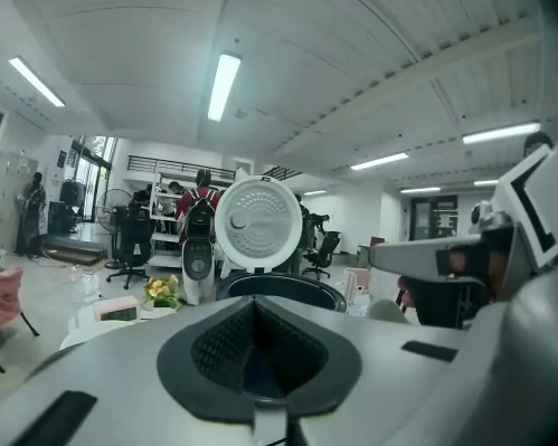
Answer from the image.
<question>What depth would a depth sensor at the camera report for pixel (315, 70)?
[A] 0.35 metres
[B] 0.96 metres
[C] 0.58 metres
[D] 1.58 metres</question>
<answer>D</answer>
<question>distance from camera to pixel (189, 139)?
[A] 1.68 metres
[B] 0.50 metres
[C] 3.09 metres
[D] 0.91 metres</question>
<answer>C</answer>
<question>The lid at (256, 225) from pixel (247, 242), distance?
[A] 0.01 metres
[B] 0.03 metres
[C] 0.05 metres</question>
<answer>C</answer>
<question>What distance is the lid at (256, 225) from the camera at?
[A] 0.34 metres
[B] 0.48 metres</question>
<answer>B</answer>
